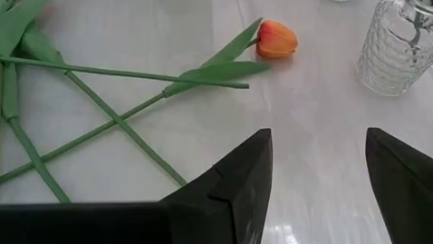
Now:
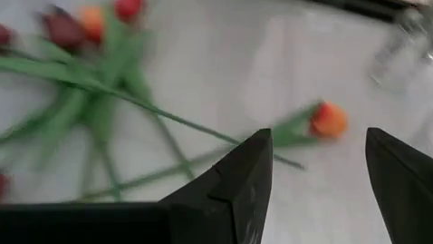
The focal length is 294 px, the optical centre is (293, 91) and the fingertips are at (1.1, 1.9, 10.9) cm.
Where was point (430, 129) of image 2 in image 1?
[383, 19]
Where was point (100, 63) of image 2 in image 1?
out of view
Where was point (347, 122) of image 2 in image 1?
[296, 40]
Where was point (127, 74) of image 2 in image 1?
[25, 38]
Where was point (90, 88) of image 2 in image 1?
out of view
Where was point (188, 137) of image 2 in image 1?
[115, 89]
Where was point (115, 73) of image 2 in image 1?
[8, 40]
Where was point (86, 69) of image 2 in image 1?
out of view
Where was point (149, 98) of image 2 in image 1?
[59, 58]
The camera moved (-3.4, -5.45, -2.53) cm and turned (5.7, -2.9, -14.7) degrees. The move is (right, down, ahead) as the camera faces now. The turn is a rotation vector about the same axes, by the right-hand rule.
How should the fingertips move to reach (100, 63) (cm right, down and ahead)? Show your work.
Match in image 1: out of view, so can't triangulate
Depth ≈ 28.4 cm
Right of the camera ≈ -18.9 cm
Down from the camera ≈ -2.7 cm
From the fingertips = (right, down, depth) - fingertips = (-18.9, -2.7, 28.4) - (1.1, 1.9, 10.9) = (-20.0, -4.6, 17.5) cm
Would closing now pinch that exact spot? no
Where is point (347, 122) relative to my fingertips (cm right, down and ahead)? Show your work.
Match in image 1: (296, 40)
Lens distortion: small
Without the rotation = (296, 40) rotated by (-5.7, 2.9, 14.7) degrees = (320, 74)
Disparity in y = 74 - 122 = -48 px
Pixels from centre = 74 - 91 = -17 px
Depth = (focal length * move down - pixels from centre * move ahead) / disparity = (294 * (-5.45) - (-17) * (-2.53)) / (-48) = (-1602.3 - 43.01) / (-48) = -1645.31 / (-48) = 34.3 cm
Right of the camera = (x - centre x) * depth / focal length = (347 - 293) * 34.3 / 294 = 6.3 cm
Down from the camera = (y - centre y) * depth / focal length = (122 - 91) * 34.3 / 294 = 3.6 cm
From the fingertips = (right, down, depth) - fingertips = (6.3, 3.6, 34.3) - (1.1, 1.9, 10.9) = (5.2, 1.7, 23.4) cm
Would closing now pinch that exact spot? no
